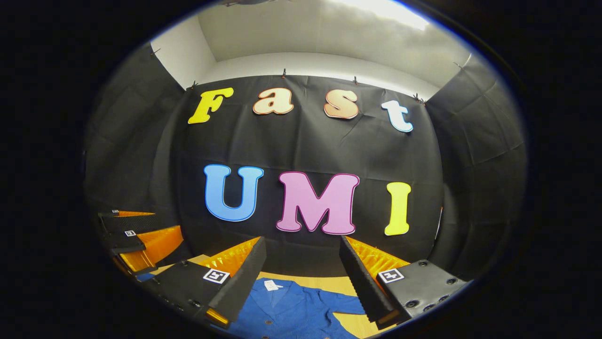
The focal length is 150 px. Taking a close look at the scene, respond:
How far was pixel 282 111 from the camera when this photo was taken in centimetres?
77.1

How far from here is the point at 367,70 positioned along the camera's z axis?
2.933ft

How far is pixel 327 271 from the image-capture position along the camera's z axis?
603mm

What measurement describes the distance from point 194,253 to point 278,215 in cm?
64.1

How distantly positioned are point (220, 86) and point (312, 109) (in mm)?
712

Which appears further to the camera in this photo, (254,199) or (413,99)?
(413,99)

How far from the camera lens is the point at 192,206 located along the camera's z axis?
0.632 meters

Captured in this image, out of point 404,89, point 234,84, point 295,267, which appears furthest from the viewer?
point 404,89

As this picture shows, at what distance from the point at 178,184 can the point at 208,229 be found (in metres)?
0.340

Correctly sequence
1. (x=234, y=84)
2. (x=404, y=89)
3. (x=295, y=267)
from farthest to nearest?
(x=404, y=89)
(x=234, y=84)
(x=295, y=267)

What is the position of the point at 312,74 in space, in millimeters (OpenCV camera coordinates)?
(80, -859, 911)

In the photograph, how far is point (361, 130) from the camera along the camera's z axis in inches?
29.24

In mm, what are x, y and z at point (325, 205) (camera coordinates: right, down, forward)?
(103, 160, 650)

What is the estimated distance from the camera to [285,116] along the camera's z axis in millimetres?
757

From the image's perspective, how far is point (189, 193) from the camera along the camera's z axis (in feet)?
2.105

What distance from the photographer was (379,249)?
59.6cm

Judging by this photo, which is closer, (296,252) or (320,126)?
(296,252)

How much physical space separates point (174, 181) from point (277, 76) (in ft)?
3.363

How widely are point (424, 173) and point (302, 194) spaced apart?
2.460ft

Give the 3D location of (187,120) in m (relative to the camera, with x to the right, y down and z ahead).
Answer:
(-0.773, -0.403, 0.725)

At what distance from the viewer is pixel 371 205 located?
2.121 feet

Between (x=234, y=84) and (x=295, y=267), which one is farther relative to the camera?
(x=234, y=84)

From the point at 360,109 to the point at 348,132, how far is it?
0.215m
